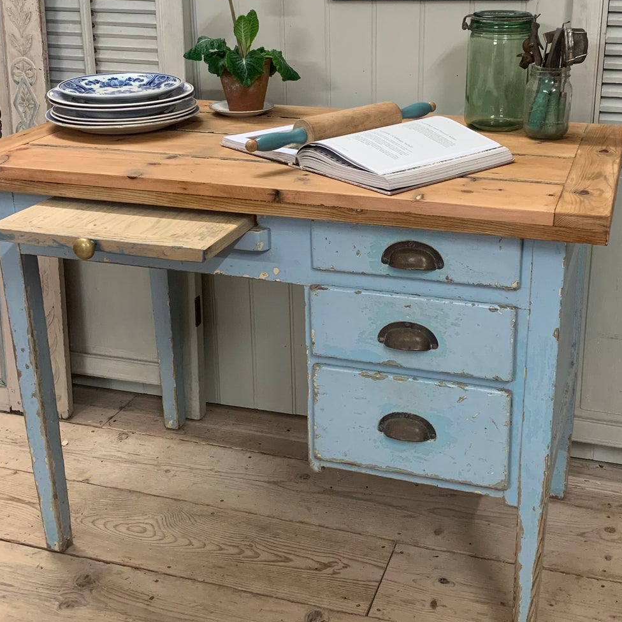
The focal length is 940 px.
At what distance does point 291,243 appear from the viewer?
1698 mm

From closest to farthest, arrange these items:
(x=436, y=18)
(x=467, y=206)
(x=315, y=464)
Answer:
(x=467, y=206)
(x=315, y=464)
(x=436, y=18)

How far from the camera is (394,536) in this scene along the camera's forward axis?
2196 mm

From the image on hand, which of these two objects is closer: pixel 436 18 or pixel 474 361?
pixel 474 361

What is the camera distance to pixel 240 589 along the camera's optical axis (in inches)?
80.2

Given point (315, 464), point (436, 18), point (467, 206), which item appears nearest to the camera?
point (467, 206)

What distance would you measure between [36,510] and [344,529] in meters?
0.75

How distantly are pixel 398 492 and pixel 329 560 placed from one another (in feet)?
1.03

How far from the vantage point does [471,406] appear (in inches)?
65.8

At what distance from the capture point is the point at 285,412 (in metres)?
2.70

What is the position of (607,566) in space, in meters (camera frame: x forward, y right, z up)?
(2.08, 0.65, -0.56)

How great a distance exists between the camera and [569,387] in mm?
2160

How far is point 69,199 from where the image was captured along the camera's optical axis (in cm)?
182

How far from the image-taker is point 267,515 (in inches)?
89.9

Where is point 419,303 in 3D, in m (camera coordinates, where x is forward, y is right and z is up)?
(1.64, 0.19, 0.01)

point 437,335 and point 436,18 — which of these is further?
point 436,18

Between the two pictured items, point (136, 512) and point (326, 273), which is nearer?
point (326, 273)

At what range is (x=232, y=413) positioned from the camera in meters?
2.73

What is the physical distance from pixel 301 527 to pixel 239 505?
18 cm

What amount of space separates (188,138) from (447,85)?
2.16ft

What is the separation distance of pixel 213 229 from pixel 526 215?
0.53 m

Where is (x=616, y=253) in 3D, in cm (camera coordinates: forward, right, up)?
(222, 73, 14)

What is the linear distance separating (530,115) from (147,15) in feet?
3.46
